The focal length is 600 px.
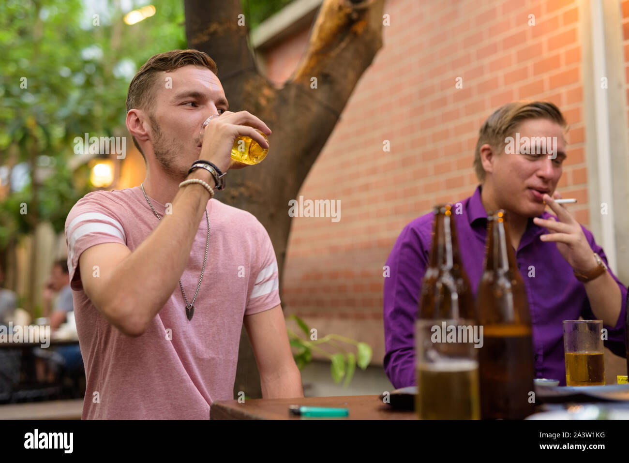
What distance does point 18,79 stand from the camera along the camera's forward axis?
22.0 ft

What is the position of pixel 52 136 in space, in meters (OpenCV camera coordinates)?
(-2.80, -1.02, 6.43)

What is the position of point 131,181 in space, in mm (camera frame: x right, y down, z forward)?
(-3001, -827, 9867)

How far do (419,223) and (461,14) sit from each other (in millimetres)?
2151

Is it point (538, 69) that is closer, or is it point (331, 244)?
point (538, 69)

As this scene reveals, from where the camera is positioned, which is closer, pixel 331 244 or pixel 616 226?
pixel 616 226

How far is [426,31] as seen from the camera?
3934mm

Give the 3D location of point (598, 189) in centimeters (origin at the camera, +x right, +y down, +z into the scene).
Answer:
(126, -19, 268)

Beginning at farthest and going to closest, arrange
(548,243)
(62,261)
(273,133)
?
(62,261)
(273,133)
(548,243)

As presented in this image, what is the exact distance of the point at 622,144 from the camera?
259 cm

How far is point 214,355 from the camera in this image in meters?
1.61

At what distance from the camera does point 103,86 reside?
23.9 ft

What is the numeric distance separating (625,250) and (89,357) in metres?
2.19

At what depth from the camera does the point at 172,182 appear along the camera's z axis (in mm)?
1711

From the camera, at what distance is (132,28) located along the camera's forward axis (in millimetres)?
12656

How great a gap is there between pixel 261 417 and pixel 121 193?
0.99 m

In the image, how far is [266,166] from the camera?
2.50 m

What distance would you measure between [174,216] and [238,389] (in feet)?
4.04

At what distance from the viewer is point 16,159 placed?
10.1 metres

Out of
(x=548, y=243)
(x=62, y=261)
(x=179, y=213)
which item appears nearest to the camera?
(x=179, y=213)

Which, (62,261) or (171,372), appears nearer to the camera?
(171,372)

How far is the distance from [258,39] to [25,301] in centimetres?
869

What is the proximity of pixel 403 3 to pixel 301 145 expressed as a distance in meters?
2.10
